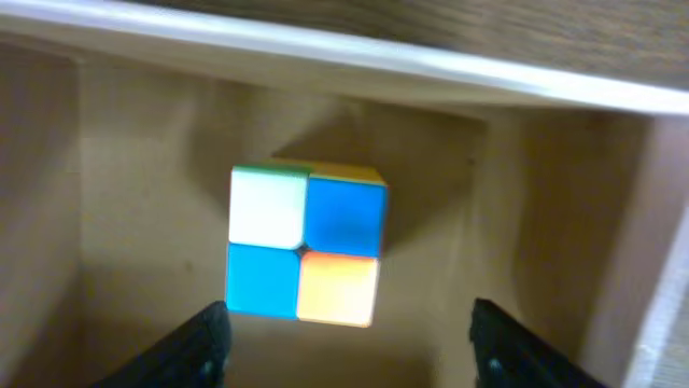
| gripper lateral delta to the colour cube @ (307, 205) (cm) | left by 1.1 |
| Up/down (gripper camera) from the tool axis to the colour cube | up |
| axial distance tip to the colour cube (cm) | 2.8 |
